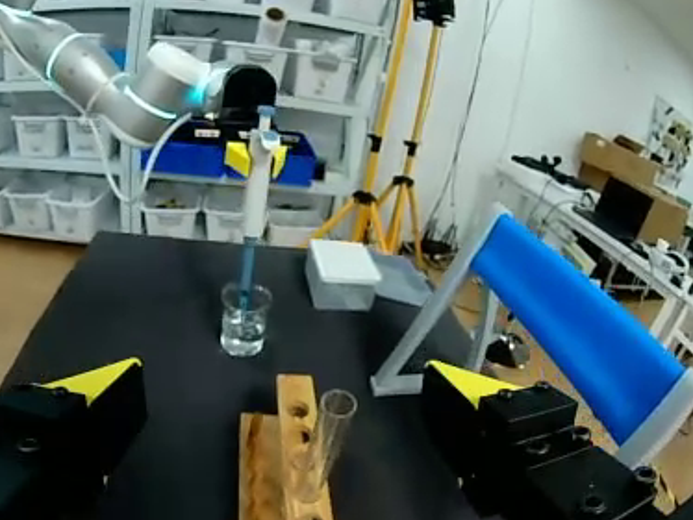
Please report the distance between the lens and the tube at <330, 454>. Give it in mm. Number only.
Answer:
227
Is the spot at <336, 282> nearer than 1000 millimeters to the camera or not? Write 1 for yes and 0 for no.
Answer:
1
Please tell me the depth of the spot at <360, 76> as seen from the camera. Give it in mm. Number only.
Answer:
2085
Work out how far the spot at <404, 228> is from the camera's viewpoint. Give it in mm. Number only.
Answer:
2713
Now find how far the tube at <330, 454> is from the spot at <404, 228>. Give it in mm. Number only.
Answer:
2543
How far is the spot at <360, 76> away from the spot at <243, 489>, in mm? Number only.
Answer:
2182
